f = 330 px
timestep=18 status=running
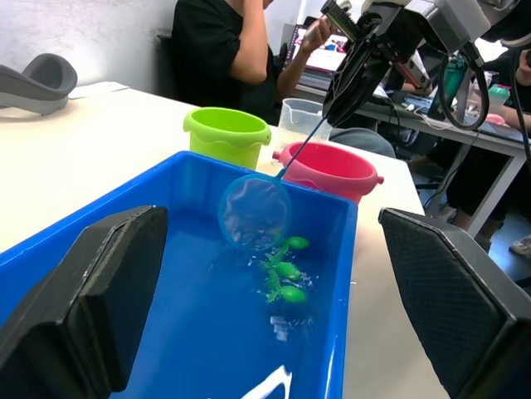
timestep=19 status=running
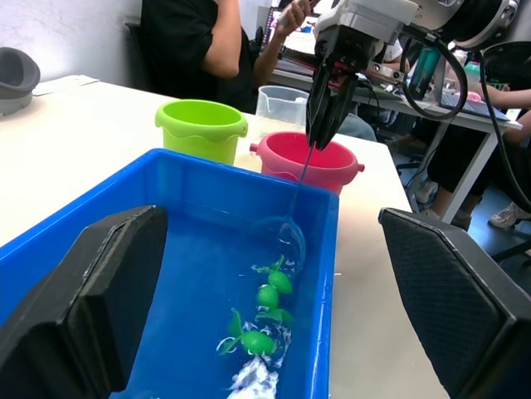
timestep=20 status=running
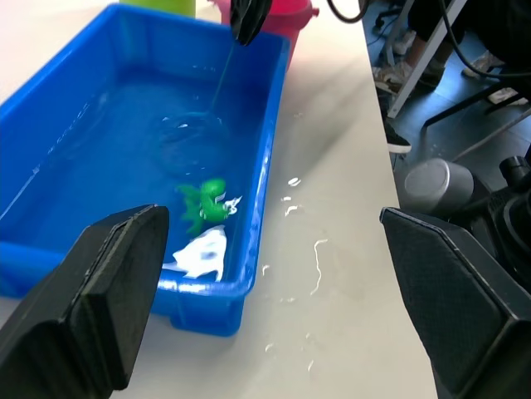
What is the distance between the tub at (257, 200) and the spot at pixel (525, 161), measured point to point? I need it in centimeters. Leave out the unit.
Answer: 46.3
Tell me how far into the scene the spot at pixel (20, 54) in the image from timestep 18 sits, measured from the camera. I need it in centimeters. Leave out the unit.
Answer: 59.5
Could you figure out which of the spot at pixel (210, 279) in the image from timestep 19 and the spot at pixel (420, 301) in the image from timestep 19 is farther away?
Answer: spot at pixel (210, 279) in the image from timestep 19
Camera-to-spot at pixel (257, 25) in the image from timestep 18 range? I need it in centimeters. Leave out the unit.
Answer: 89.2
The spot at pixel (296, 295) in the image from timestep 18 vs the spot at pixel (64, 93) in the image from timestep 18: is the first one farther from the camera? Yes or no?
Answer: No
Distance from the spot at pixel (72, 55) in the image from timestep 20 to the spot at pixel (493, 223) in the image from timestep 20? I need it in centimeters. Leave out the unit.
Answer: 45.1
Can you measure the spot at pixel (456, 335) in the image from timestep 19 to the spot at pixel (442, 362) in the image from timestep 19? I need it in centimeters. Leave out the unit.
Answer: 0.9
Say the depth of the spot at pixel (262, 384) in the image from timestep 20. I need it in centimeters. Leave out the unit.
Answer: 20.3
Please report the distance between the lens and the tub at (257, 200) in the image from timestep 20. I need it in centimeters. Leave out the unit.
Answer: 20.4
